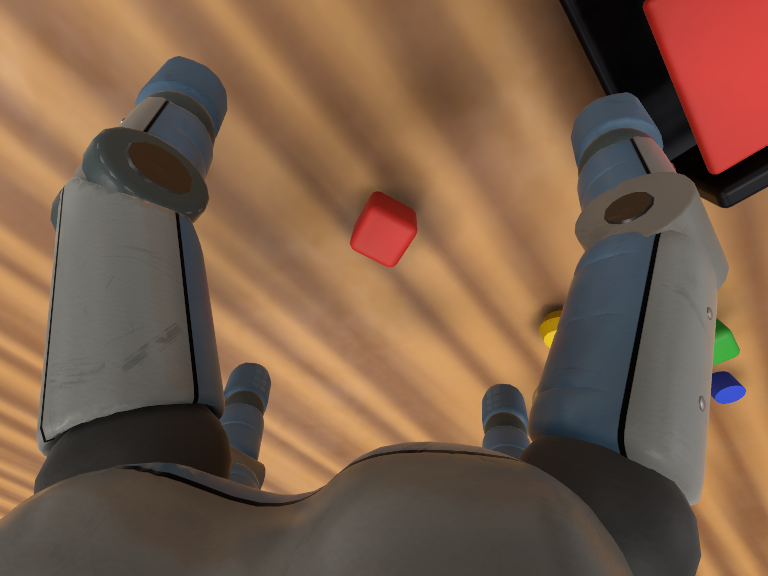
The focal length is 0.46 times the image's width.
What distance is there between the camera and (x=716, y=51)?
0.117 meters

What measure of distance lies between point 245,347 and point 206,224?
0.103 m

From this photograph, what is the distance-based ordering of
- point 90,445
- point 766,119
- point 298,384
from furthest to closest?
1. point 298,384
2. point 766,119
3. point 90,445

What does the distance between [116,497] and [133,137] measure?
6.5 cm

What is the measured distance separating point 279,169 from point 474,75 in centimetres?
11.3

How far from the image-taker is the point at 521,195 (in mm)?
209

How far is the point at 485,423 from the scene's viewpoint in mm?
176

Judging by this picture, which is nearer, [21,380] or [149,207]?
[149,207]

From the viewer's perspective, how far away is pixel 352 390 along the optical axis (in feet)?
1.009

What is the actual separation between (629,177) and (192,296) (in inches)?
3.56

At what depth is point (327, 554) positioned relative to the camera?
1.13 inches

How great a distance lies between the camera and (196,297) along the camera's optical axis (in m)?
0.062

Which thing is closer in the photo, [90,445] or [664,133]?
[90,445]

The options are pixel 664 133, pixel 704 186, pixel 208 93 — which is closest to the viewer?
pixel 208 93

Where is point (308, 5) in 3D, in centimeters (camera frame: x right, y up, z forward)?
(-3.4, 12.8, 16.6)

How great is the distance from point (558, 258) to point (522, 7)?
13.5 cm

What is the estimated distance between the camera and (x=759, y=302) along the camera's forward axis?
24.2 centimetres

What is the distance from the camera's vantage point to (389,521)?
0.029m

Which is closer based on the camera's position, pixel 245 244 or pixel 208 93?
pixel 208 93

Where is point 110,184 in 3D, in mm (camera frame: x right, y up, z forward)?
(-48, 18, 64)

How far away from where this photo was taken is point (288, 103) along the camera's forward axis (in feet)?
0.618

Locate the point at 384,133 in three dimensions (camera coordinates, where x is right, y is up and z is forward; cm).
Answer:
(0.0, 8.2, 19.4)

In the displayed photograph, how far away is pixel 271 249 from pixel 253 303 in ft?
0.159
